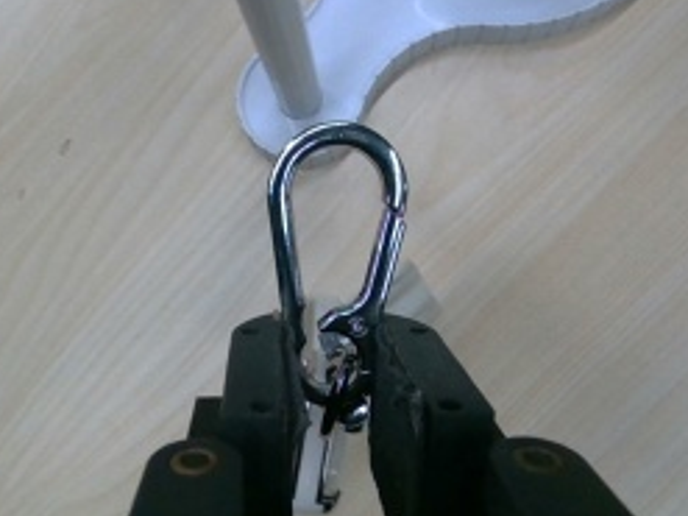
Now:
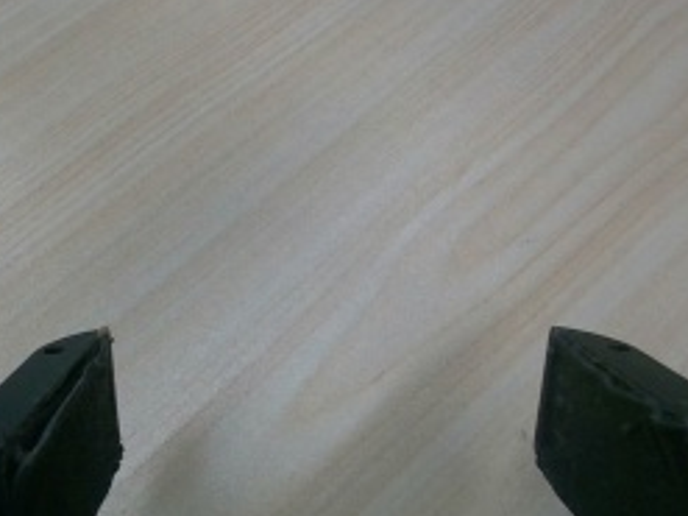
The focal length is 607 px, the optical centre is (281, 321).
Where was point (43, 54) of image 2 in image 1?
[481, 313]
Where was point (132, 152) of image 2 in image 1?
[549, 389]
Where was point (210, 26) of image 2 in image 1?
[587, 291]
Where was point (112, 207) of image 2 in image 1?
[542, 426]
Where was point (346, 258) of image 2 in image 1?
[676, 460]
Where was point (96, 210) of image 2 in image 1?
[533, 427]
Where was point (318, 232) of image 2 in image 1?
[661, 444]
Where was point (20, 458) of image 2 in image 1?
on the gripper
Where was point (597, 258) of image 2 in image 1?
out of view
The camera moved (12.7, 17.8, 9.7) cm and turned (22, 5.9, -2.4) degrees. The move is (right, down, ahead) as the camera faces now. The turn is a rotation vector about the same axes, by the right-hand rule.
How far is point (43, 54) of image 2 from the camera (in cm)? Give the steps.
In image 1: (481, 313)
Lens distortion: small
Without the rotation = (481, 313) rotated by (-22, -5.9, 2.4) degrees = (420, 562)
Parallax in y = 562 - 54 = 508 px
Pixels from centre = 562 - 321 = 241 px
Depth = (focal length · move down - pixels from centre · move ahead) / parallax = (607 · 17.8 - 241 · 9.7) / 508 = (10804.6 - 2337.7) / 508 = 8466.9 / 508 = 16.7 cm
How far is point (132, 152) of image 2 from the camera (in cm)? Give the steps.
In image 1: (549, 389)
Lens distortion: small
Without the rotation = (549, 389) rotated by (-22, -5.9, 2.4) degrees = (497, 652)
Parallax in y = 652 - 152 = 500 px
Pixels from centre = 652 - 321 = 331 px
Depth = (focal length · move down - pixels from centre · move ahead) / parallax = (607 · 17.8 - 331 · 9.7) / 500 = (10804.6 - 3210.7) / 500 = 7593.9 / 500 = 15.2 cm
